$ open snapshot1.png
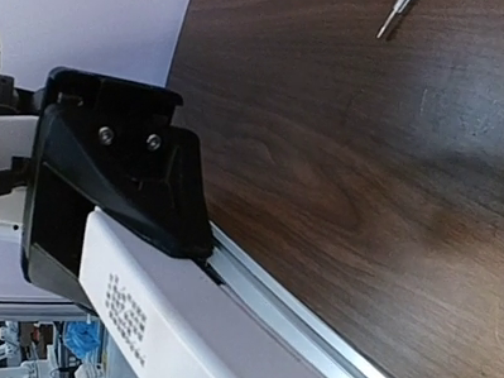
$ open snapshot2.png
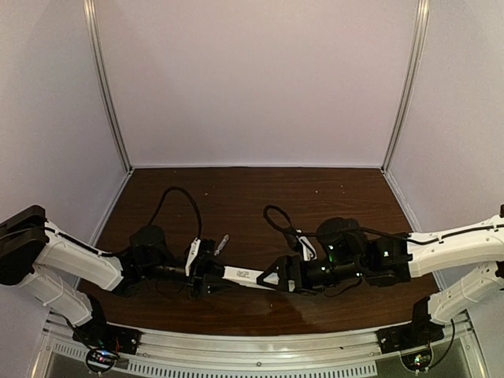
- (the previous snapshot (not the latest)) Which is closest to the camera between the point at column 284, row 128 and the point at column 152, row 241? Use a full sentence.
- Out of the point at column 284, row 128 and the point at column 152, row 241, closest to the camera is the point at column 152, row 241.
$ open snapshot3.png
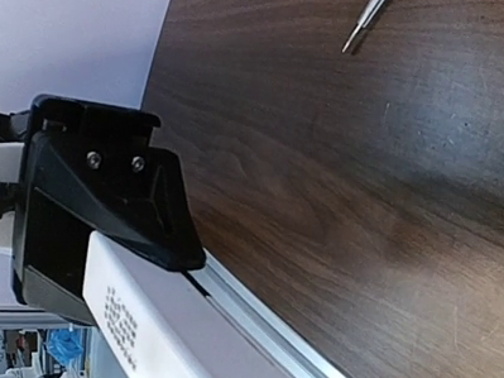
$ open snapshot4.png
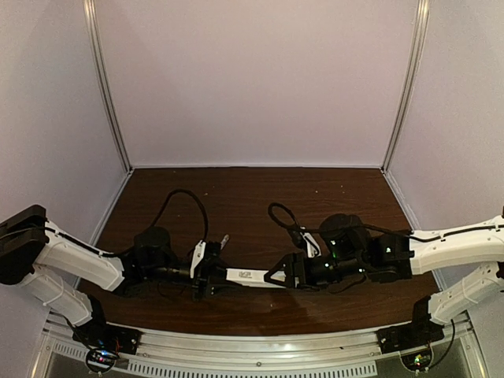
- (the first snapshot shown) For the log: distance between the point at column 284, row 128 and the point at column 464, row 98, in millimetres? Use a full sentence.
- The point at column 284, row 128 and the point at column 464, row 98 are 167 millimeters apart.
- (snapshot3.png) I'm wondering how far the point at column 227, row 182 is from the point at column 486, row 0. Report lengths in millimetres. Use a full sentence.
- The distance from the point at column 486, row 0 to the point at column 227, row 182 is 270 millimeters.
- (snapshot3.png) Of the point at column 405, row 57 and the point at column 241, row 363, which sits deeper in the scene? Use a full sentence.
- As for the point at column 405, row 57 and the point at column 241, row 363, the farther away is the point at column 405, row 57.
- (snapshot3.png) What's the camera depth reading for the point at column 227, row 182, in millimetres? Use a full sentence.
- The distance between the lens and the point at column 227, row 182 is 399 millimeters.
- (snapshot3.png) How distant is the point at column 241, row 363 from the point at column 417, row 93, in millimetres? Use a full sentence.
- Taking depth into account, the point at column 417, row 93 and the point at column 241, row 363 are 199 millimeters apart.
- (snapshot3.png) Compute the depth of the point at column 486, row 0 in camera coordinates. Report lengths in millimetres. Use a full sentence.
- Seen from the camera, the point at column 486, row 0 lies at a depth of 199 millimeters.
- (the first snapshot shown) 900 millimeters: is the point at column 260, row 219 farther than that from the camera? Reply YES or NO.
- NO.
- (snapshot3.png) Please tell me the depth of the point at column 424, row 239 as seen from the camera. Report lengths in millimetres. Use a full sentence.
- The point at column 424, row 239 is at a depth of 223 millimeters.
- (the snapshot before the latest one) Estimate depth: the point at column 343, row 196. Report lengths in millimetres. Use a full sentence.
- The point at column 343, row 196 lies at roughly 276 millimeters from the camera.
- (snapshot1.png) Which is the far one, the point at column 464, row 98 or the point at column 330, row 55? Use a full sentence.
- Of the point at column 464, row 98 and the point at column 330, row 55, the one with the larger depth is the point at column 330, row 55.
